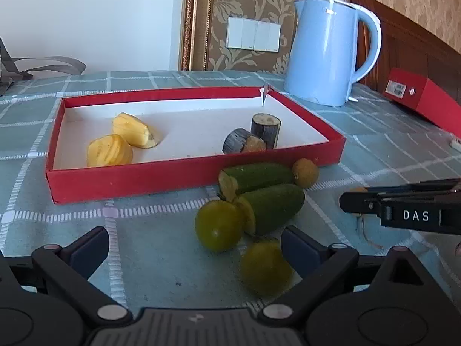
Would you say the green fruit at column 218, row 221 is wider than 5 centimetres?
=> no
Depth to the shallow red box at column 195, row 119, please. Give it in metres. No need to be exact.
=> about 0.38 metres
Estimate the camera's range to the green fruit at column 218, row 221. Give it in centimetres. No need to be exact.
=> about 18 centimetres
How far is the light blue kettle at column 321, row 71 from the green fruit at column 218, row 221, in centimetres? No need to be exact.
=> about 48 centimetres
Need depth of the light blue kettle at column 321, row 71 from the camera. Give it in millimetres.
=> about 527 millimetres
